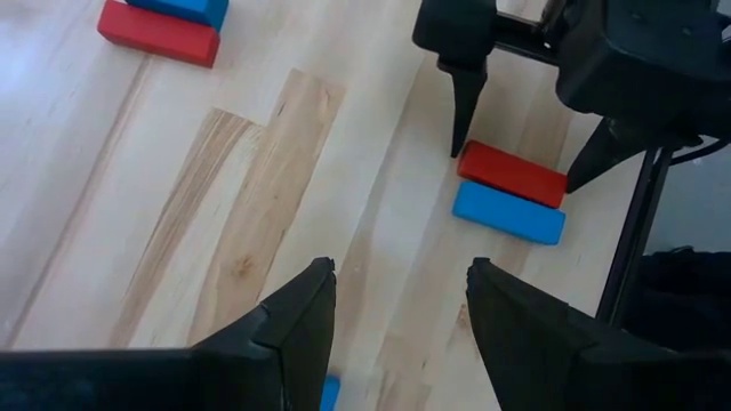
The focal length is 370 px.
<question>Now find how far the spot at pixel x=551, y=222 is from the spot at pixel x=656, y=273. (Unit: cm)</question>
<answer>around 91.3 centimeters</answer>
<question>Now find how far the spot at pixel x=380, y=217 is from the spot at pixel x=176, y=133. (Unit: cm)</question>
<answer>around 15.7 centimeters</answer>
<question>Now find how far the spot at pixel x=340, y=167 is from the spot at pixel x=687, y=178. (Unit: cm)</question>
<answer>around 127.4 centimeters</answer>
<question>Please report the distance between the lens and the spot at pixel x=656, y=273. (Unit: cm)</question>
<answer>around 92.8 centimeters</answer>
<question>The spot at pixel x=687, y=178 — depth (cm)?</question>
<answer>around 109.1 centimeters</answer>
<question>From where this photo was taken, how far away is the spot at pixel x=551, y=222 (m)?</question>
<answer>around 0.258 meters</answer>
